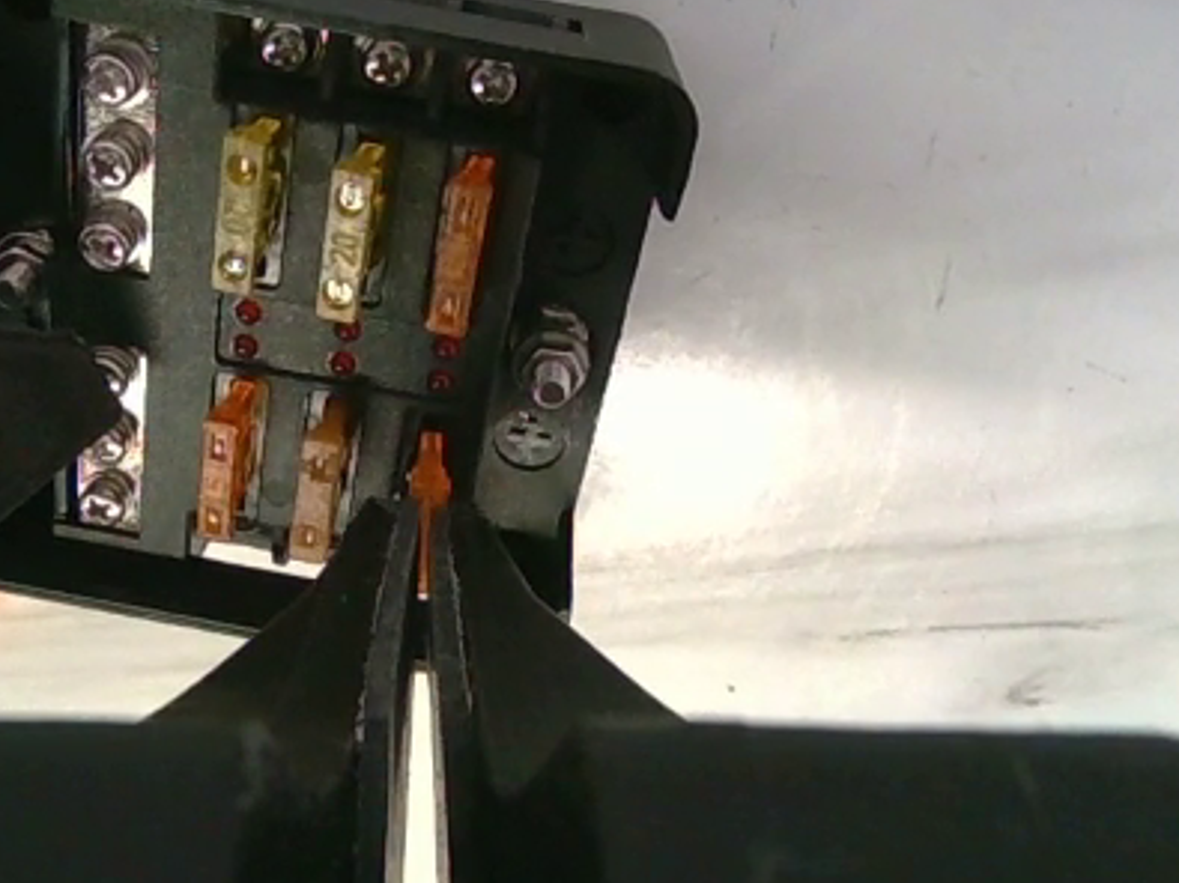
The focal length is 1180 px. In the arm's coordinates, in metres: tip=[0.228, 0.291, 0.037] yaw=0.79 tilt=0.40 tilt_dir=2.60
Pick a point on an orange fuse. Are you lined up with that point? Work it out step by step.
Orange fuse: at (428, 472)
Where the gripper would land: (409, 485)
Error right in the image ≈ 0.004 m
Error up in the image ≈ 0.004 m
Image right, in the arm's axes = (cos(yaw), sin(yaw)) = (cos(0.79), sin(0.79)) = (0.704, 0.710)
Image up, in the arm's axes = (-sin(yaw), cos(yaw)) = (-0.710, 0.704)
Move = error right × image right + error up × image up = 0.004 × (0.704, 0.710) + 0.004 × (-0.710, 0.704) = (0.000, 0.006) m
New position = tip + move = (0.228, 0.291) + (0.000, 0.006) = (0.228, 0.297) m
Distance to move = √(0.000² + 0.006²) = 0.006 m
Lined up (within 0.02 m)? 0.006 < 0.02, so yes
